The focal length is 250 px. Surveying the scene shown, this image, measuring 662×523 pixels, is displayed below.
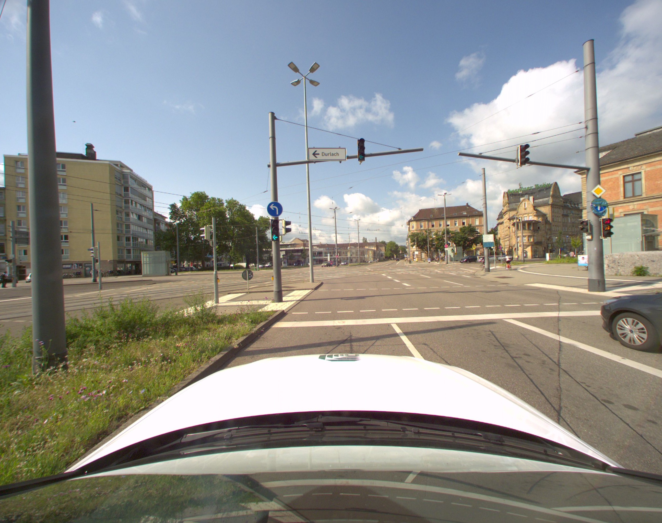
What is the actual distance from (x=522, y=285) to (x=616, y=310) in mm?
10947

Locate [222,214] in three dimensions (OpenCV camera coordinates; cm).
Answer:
(-2716, -1083, 5918)

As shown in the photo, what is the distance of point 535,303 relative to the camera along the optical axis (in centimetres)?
827

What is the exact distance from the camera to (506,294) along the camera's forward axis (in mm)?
10785

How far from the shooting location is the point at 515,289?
40.1 feet

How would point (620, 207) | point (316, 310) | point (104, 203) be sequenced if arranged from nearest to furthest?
point (316, 310), point (620, 207), point (104, 203)

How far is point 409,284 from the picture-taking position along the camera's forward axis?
1570cm

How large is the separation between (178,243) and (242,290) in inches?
2045

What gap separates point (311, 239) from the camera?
17.1 m

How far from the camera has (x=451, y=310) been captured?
7.43 meters

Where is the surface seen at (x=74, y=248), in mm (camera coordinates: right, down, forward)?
(-50467, -2280, 47893)

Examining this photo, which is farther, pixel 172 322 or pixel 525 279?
pixel 525 279

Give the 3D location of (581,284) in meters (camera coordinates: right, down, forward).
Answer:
(12.79, 1.26, 12.89)

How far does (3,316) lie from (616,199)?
4689 centimetres

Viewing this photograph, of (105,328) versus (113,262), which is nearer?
(105,328)

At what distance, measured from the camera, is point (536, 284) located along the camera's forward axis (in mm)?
14275

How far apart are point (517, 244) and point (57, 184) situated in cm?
9228

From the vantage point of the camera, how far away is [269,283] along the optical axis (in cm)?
1873

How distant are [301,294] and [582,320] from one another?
9.32 metres

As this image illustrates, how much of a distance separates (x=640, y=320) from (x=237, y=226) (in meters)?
68.6

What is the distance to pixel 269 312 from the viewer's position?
6774mm

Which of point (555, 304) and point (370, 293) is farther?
point (370, 293)

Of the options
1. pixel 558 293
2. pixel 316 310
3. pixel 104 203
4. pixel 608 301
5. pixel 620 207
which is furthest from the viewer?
pixel 104 203
